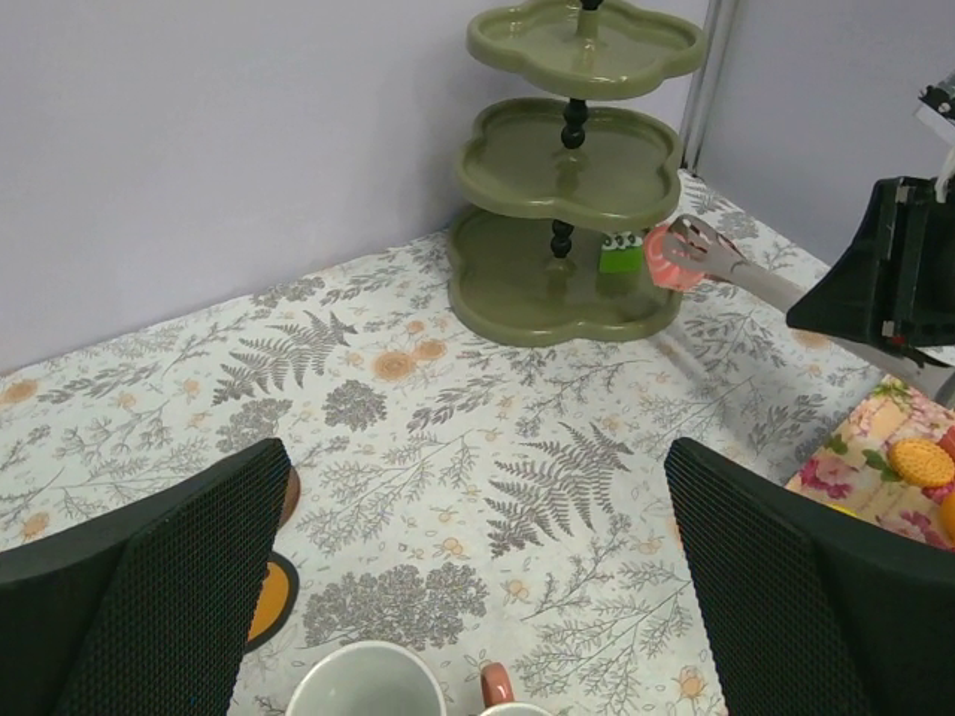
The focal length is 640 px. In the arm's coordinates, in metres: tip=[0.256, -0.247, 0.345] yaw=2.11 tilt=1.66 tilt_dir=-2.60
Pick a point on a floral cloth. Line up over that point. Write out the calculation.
Floral cloth: at (451, 403)
Going straight down, the gripper lands: below the image
Gap right in the image ≈ -0.030 m
Gap up in the image ≈ 0.303 m
Image right, in the arm's axes = (cos(yaw), sin(yaw)) = (cos(2.11), sin(2.11)) = (-0.513, 0.858)
Image up, in the arm's axes = (-sin(yaw), cos(yaw)) = (-0.858, -0.513)
Move = gap right · image right + gap up · image up = -0.030 · (-0.513, 0.858) + 0.303 · (-0.858, -0.513) = (-0.245, -0.181) m
Goal = tip + move = (0.256, -0.247) + (-0.245, -0.181) = (0.011, -0.428) m
Length of the move = √((-0.245)² + (-0.181)²) = 0.305 m
Already lined up (within 0.02 m)? 0.305 ≥ 0.02, so no
